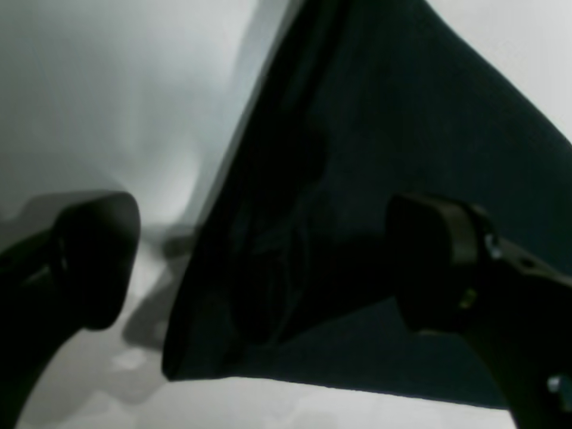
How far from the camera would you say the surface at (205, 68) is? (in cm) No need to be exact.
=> 11
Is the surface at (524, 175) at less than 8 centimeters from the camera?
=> Nope.
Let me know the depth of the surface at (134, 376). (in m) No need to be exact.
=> 0.13
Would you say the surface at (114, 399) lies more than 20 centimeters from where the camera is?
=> Nope.
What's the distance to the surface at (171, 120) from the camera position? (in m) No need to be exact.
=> 0.11
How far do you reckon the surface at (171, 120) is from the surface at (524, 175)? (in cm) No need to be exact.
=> 15
